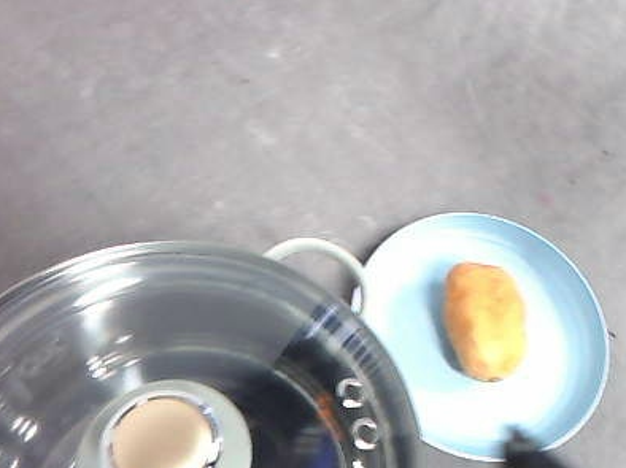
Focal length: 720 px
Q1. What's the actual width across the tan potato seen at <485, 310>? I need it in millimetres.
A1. 57 millimetres

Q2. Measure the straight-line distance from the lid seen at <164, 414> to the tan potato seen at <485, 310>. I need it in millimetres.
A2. 273 millimetres

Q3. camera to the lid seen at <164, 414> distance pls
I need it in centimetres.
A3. 30.0 centimetres

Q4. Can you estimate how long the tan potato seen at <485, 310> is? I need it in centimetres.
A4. 8.6 centimetres

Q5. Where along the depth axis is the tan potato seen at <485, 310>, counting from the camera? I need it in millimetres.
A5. 521 millimetres

